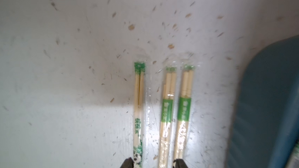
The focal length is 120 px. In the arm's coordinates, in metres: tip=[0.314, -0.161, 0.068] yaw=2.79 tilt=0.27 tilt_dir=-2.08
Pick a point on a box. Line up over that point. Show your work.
Box: pixel (270, 112)
Going straight down, the gripper lands at: (152, 131)
Offset right in the picture ≈ 0.089 m
Offset up in the picture ≈ 0.040 m
Picture right, in the arm's axes = (cos(yaw), sin(yaw)) = (cos(2.79), sin(2.79)) = (-0.939, 0.344)
Picture up, in the arm's axes = (-sin(yaw), cos(yaw)) = (-0.344, -0.939)
Move = offset right × picture right + offset up × picture up = 0.089 × (-0.939, 0.344) + 0.040 × (-0.344, -0.939) = (-0.097, -0.007) m
New position = tip + move = (0.314, -0.161) + (-0.097, -0.007) = (0.217, -0.168) m
Length of the move = √((-0.097)² + (-0.007)²) = 0.097 m
Lined up to begin with (within 0.02 m)? 0.097 ≥ 0.02, so no
